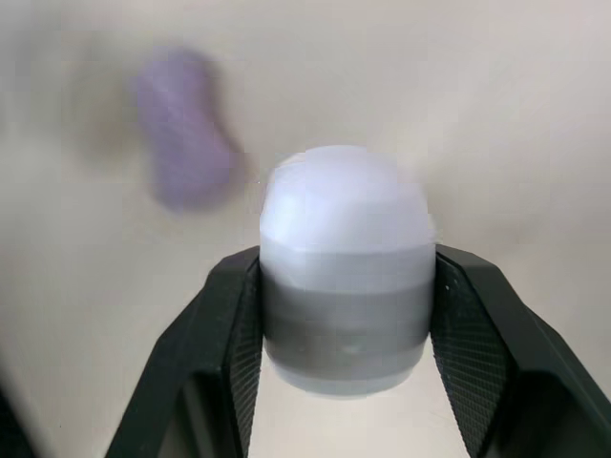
Camera-to-pixel 249,150 range? Roughly is fine.
17 centimeters
How far does pixel 249,150 sit from the white-and-grey lid at 344,239? Roughly is fine.
11 centimeters
Estimate the distance that separates pixel 351,382 and pixel 291,274. Roughly is fine.
3 centimeters
